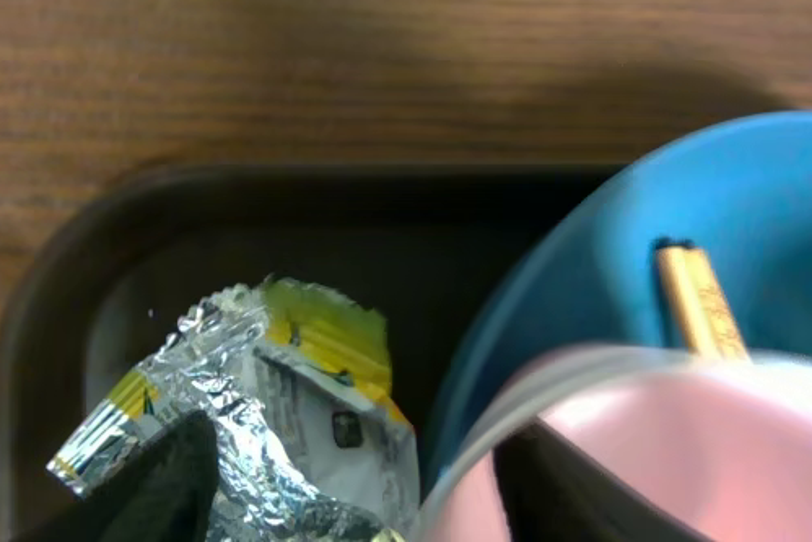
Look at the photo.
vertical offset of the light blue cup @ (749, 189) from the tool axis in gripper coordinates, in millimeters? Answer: up by 29 mm
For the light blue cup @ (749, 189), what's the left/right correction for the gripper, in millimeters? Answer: right by 99 mm
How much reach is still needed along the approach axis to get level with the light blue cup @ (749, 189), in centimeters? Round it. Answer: 5 cm
